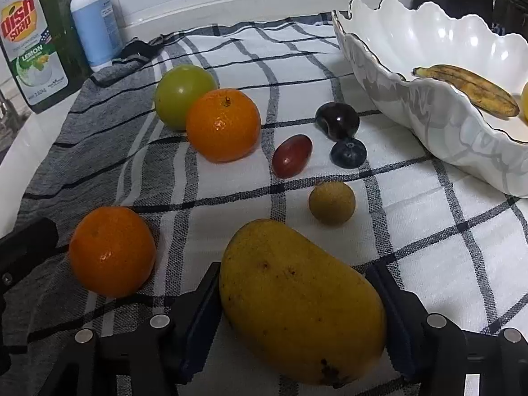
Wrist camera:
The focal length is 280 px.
Q1. Hey, can you tell me if the red grape seen at (291, 156) is wider than 34 mm?
Options: Yes | No
A1. No

Q2. On screen, is the green apple seen at (183, 94) positioned down or up compared with the yellow mango seen at (300, 299)?
Options: down | up
A2. up

Q3. Which way across the photo must the green apple seen at (183, 94) be dragged so that it reaches the banana seen at (468, 88)? Answer right or left.
Options: left | right
A3. right

Q4. Horizontally in the image, is the checked cloth seen at (473, 243) on the left or the right of the green apple seen at (183, 94)?
Options: left | right
A4. right

Q5. Is the blueberry seen at (348, 152) too wide to fit in the gripper, which opens to 10 mm?
Options: Yes | No
A5. Yes

Q6. To get to the banana seen at (468, 88), which way along the depth axis does the checked cloth seen at (473, 243) move, closer to the camera or farther from it?
Options: closer | farther
A6. farther

